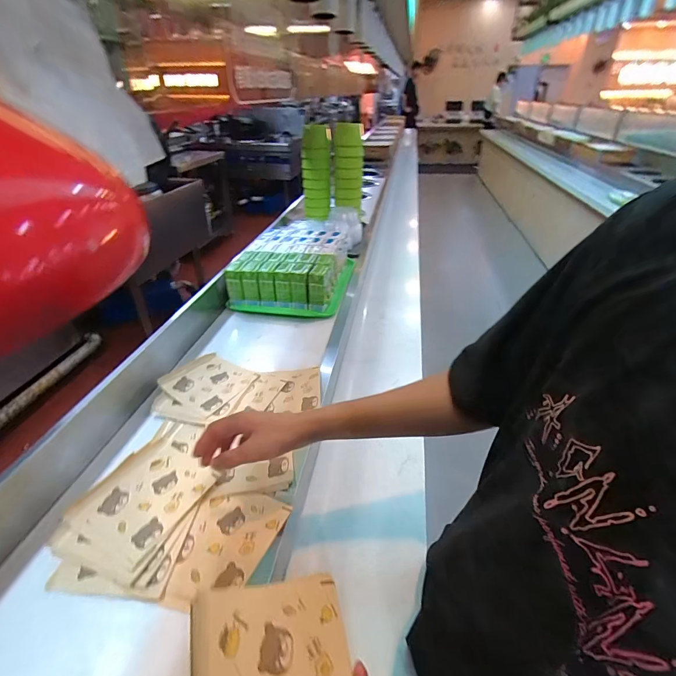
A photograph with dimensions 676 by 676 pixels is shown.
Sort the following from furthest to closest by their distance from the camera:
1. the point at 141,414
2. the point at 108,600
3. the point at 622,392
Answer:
the point at 141,414, the point at 108,600, the point at 622,392

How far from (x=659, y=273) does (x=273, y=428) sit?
0.369m

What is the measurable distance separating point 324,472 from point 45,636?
16.01 inches

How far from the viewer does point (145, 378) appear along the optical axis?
78.2cm

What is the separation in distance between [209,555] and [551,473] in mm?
405

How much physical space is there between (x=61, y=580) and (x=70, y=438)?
0.797 feet

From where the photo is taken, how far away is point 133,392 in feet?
2.492

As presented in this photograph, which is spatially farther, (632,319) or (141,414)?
(141,414)

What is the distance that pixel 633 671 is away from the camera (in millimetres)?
172

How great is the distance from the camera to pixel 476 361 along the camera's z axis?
39.8 centimetres

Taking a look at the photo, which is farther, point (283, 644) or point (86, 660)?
point (86, 660)

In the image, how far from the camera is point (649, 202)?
24.8 centimetres

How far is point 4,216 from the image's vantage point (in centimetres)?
17.5

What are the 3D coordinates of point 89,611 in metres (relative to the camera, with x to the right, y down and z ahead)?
(-0.276, 0.304, 0.406)

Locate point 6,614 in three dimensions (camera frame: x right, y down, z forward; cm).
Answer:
(-36.4, 30.4, 40.1)

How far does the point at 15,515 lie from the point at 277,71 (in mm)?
1358

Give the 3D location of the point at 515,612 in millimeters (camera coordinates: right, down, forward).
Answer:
(121, 188, 250)

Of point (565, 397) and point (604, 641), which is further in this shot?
point (565, 397)

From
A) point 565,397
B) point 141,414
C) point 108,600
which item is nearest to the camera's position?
point 565,397

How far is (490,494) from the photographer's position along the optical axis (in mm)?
336

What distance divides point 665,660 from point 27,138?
404 mm

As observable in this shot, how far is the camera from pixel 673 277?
0.699 ft

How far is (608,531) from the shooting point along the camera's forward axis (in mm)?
211
